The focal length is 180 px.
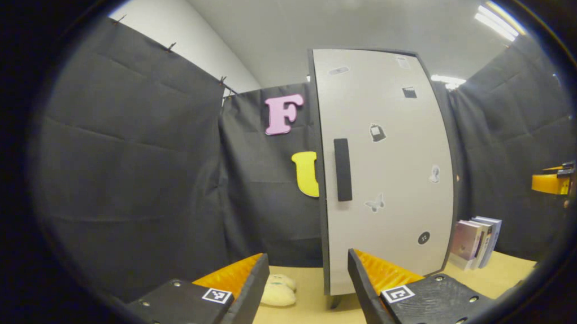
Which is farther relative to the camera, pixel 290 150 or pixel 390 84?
pixel 290 150

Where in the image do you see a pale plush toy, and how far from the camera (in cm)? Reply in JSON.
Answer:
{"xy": [278, 290], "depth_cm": 47.8}

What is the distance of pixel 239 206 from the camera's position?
3.649 ft

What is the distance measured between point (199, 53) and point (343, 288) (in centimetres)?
241.3

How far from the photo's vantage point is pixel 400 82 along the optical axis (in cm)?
43.2

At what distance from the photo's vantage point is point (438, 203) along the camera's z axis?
359 millimetres

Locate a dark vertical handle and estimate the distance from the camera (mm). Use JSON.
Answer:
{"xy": [342, 170], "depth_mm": 423}

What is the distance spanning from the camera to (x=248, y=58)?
2.47 metres

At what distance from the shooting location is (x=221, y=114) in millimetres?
1341

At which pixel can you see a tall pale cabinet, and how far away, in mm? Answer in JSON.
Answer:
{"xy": [389, 179], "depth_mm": 408}

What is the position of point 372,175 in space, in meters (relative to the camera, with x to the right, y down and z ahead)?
(0.209, 0.041, 0.419)

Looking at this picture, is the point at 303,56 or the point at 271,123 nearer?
the point at 271,123

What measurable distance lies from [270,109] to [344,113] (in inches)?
39.58

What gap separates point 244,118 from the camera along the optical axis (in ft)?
4.42

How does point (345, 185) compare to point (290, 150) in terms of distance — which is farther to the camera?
point (290, 150)

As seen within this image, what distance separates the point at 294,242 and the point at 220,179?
2.190 feet

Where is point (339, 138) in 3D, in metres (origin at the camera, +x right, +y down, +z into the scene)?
(0.129, -0.070, 0.444)

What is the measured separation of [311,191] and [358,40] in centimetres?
248.5

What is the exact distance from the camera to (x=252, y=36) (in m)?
1.94

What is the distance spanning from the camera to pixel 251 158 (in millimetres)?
1204
